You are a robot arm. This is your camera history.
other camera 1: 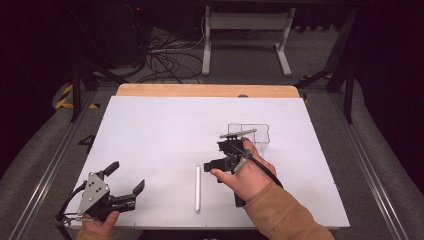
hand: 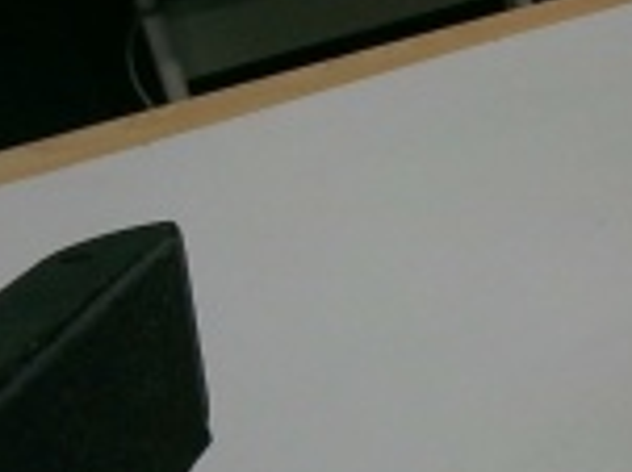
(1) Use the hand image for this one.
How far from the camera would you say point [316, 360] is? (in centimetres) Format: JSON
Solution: {"result_cm": 30.6}
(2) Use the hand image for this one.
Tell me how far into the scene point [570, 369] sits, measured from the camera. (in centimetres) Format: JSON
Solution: {"result_cm": 27.1}
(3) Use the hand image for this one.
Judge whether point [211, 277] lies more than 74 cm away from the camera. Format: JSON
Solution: {"result": false}
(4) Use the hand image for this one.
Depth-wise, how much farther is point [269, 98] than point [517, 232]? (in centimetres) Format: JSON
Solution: {"result_cm": 21.5}
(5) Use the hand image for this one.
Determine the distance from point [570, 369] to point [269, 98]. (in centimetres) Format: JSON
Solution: {"result_cm": 33.3}
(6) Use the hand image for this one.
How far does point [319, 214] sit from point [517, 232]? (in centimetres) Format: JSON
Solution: {"result_cm": 8.9}
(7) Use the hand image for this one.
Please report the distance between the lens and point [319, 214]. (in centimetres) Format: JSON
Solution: {"result_cm": 39.6}
